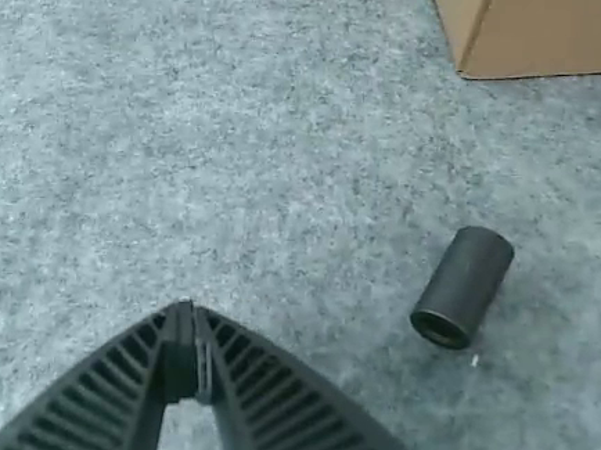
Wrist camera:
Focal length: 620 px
Prompt: Estimate the actual length of the sleeve.
(A) 5.7cm
(B) 3.7cm
Response: B

